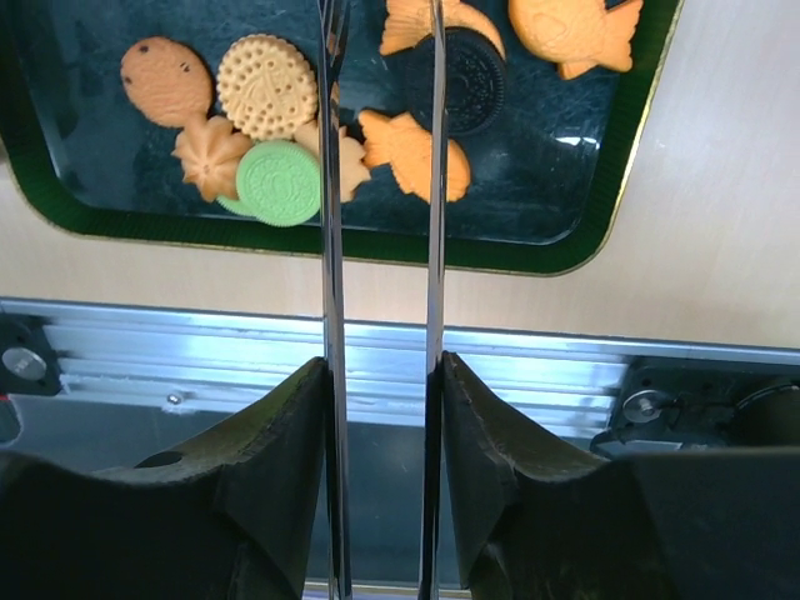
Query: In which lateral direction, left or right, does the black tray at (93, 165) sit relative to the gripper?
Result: left
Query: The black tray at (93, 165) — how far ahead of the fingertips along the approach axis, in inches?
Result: 5.8 inches
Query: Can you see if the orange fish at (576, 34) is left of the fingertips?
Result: no
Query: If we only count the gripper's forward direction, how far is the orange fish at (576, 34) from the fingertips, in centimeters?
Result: 13.5 centimeters
